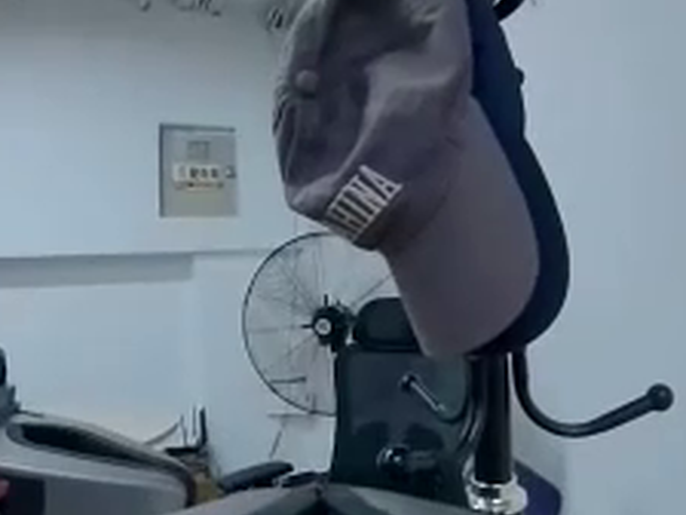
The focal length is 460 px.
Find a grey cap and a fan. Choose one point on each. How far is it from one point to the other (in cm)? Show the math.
Grey cap: at (393, 157), depth ≈ 25.4 cm
Fan: at (310, 289), depth ≈ 204.6 cm
Offset in the image plane ≈ 19.9 cm
Depth offset = 204.6 − 25.4 = 179.2 cm
Straight-line distance = √(offset in the image plane² + depth offset²) = √(19.9² + 179.2²) = 180.3 cm
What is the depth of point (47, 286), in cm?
232.0
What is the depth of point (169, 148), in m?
2.672
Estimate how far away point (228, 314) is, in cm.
274.2
